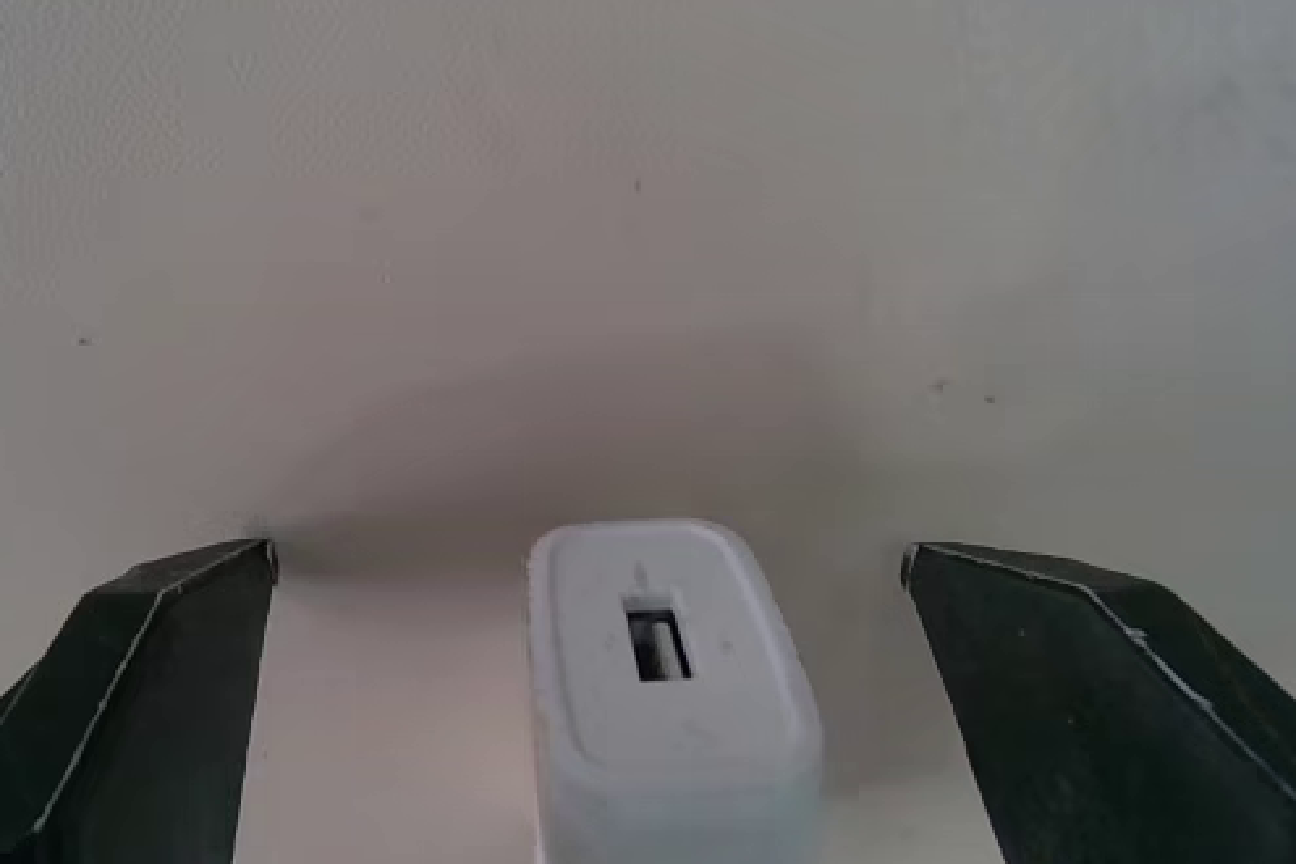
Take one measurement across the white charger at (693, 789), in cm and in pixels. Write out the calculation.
Real span ≈ 2.1 cm
Edges: (536, 794), (816, 786)
Span in pixels = sqrt((816 - 536)^2 + (794 - 786)^2) = 280 px
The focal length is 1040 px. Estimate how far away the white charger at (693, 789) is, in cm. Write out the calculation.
Depth = focal length * real span / span in pixels = 1040 * 2.1 / 280 = 7.8 cm
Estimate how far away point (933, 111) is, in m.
0.092
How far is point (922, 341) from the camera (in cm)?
10.1
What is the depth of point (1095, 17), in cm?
9.0
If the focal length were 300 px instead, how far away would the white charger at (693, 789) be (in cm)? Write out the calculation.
Depth = focal length * real span / span in pixels = 300 * 2.1 / 280 = 2.2 cm
